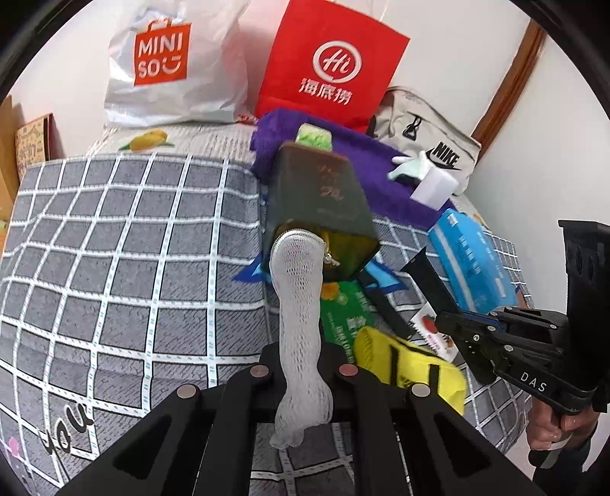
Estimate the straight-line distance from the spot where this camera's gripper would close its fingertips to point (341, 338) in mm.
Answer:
52

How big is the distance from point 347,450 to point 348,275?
14.1 centimetres

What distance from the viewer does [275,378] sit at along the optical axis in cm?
7.2

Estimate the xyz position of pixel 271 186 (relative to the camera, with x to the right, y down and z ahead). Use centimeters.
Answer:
(-2.7, -7.3, 20.7)

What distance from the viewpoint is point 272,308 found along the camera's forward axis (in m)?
0.169

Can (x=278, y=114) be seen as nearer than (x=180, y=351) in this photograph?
No

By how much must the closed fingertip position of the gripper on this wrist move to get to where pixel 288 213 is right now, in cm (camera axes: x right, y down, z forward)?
(-0.7, -6.8, 1.7)

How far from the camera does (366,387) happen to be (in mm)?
70

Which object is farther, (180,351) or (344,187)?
(344,187)

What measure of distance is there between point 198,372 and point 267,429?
2.16 inches

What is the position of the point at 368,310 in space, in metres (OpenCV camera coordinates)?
(0.058, 0.039, 0.191)

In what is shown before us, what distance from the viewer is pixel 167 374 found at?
0.382 feet

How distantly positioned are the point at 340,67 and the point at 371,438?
468mm

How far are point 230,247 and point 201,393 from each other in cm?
13.4

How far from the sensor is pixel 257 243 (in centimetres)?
19.8

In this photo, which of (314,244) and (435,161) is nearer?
(314,244)

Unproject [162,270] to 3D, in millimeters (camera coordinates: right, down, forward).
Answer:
(-105, 4, 156)

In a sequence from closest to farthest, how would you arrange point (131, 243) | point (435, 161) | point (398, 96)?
point (131, 243), point (398, 96), point (435, 161)

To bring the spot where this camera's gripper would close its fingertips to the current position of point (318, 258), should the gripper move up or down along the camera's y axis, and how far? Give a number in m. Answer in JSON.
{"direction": "up", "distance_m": 0.038}

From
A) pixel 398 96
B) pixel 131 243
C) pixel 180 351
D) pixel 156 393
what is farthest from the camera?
pixel 398 96

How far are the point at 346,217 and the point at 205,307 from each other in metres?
0.118

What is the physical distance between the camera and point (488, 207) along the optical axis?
592 mm

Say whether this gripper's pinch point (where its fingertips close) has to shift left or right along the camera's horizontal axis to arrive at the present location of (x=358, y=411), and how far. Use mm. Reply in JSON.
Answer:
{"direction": "right", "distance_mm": 17}

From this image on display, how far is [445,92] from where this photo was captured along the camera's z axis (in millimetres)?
442

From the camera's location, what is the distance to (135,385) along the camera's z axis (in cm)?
10.2

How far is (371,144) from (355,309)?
0.363 meters

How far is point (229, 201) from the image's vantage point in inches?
8.26
